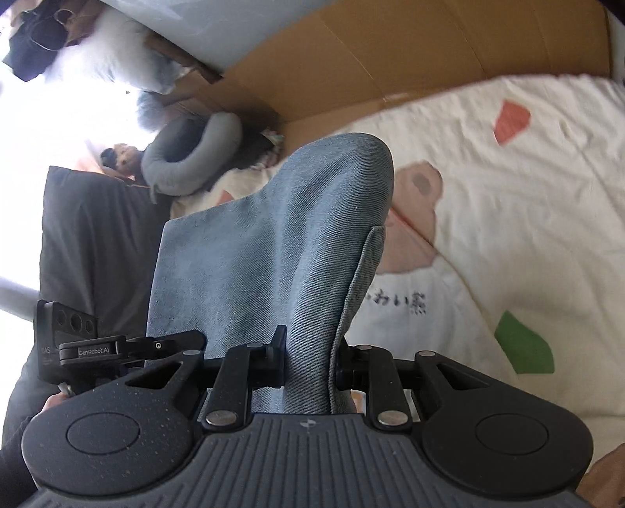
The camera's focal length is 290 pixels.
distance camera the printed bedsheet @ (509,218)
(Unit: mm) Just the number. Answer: 265
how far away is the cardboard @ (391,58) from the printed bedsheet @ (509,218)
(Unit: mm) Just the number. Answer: 314
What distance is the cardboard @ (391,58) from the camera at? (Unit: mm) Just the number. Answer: 384
